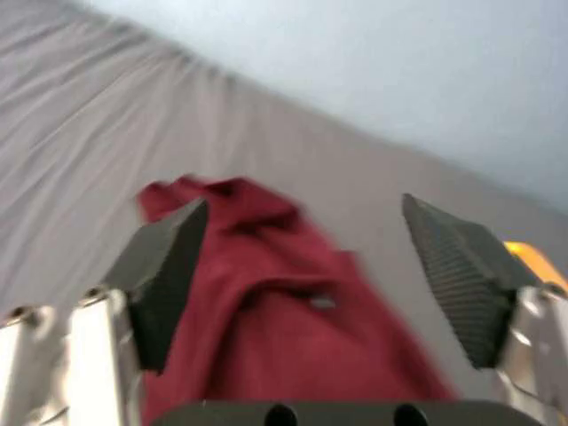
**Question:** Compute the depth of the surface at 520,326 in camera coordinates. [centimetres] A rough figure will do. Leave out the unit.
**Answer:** 7

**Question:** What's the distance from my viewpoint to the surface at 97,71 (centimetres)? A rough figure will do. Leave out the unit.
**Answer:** 58

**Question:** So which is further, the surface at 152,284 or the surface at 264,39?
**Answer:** surface at 264,39

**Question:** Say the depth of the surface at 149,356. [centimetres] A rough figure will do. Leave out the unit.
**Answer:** 8

